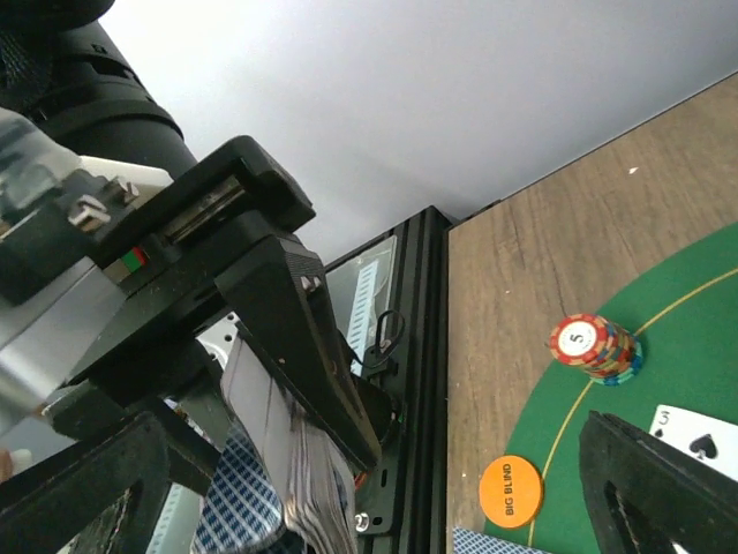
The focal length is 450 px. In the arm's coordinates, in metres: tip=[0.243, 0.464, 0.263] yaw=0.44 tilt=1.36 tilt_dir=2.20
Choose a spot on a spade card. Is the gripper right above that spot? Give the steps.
Spade card: pixel (708, 439)
Where the gripper would land: (374, 439)
Offset right in the image ≈ 0.046 m
Offset up in the image ≈ 0.083 m
Image right, in the arm's axes = (cos(yaw), sin(yaw)) = (cos(0.44), sin(0.44)) = (0.905, 0.426)
Image up, in the arm's axes = (-sin(yaw), cos(yaw)) = (-0.426, 0.905)
Move = offset right · image right + offset up · image up = 0.046 · (0.905, 0.426) + 0.083 · (-0.426, 0.905) = (0.006, 0.095) m
New position = tip + move = (0.243, 0.464) + (0.006, 0.095) = (0.249, 0.559) m
Length of the move = √(0.006² + 0.095²) = 0.095 m
Lined up (within 0.02 m)? 0.095 ≥ 0.02, so no
